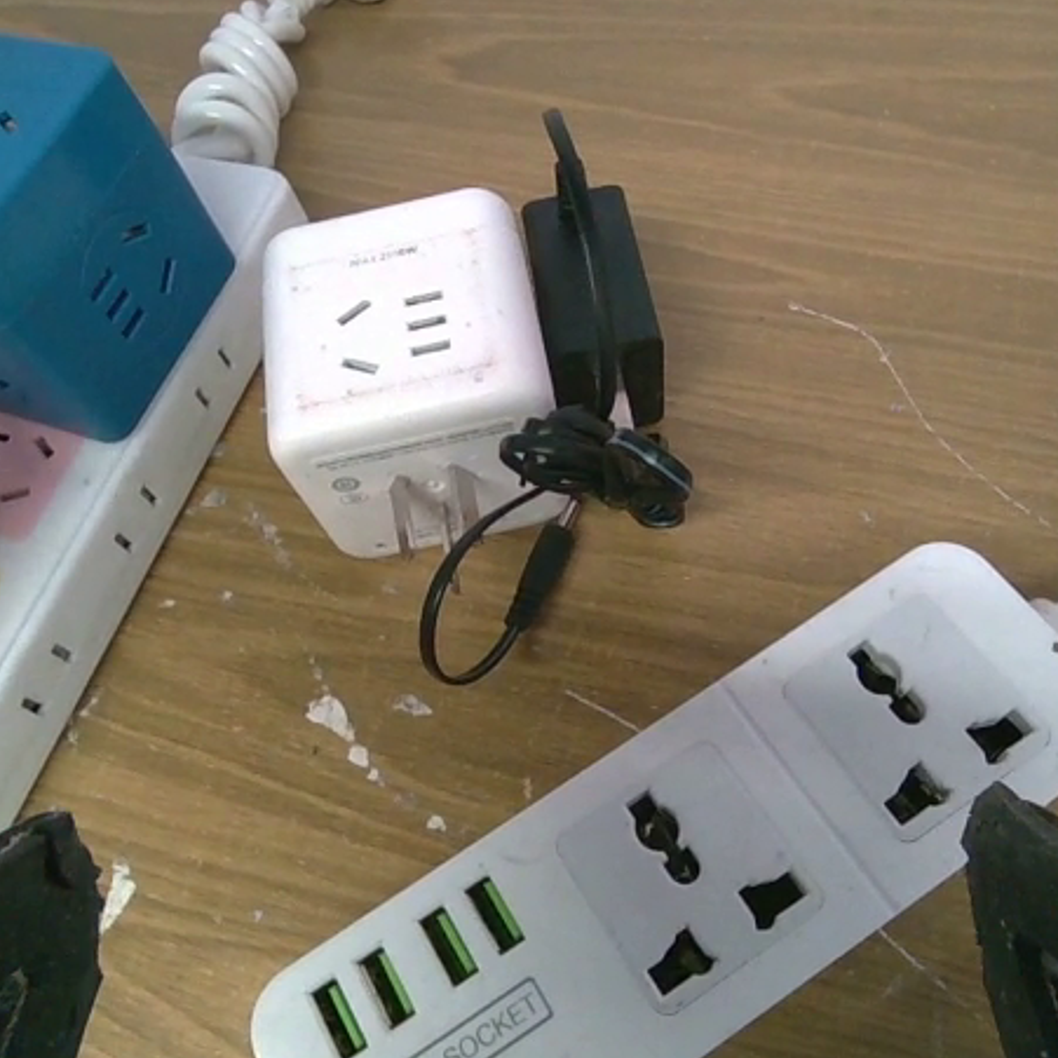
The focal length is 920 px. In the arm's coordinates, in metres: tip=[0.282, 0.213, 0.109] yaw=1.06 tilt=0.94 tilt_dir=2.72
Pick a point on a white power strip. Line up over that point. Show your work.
White power strip: at (601, 941)
Where the gripper would land: (587, 924)
Gap right in the image ≈ 0.001 m
Gap up in the image ≈ -0.003 m
Image right, in the arm's axes = (cos(yaw), sin(yaw)) = (cos(1.06), sin(1.06)) = (0.489, 0.872)
Image up, in the arm's axes = (-sin(yaw), cos(yaw)) = (-0.872, 0.489)
Move = gap right × image right + gap up × image up = 0.001 × (0.489, 0.872) + (-0.003) × (-0.872, 0.489) = (0.003, -0.001) m
Target = tip + move = (0.282, 0.213) + (0.003, -0.001) = (0.285, 0.212) m
Length of the move = √(0.003² + (-0.001)²) = 0.003 m
Lined up already (within 0.02 m)? 0.003 < 0.02, so yes
